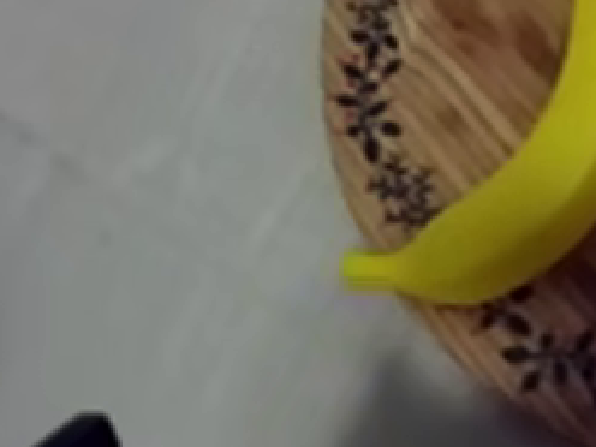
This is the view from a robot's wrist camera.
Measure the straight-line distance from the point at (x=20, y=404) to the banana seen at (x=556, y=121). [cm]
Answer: 25.8
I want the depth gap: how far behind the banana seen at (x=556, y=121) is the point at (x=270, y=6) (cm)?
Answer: 10.3
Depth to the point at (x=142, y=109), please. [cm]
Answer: 38.7
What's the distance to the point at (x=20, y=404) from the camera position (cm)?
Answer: 39.1
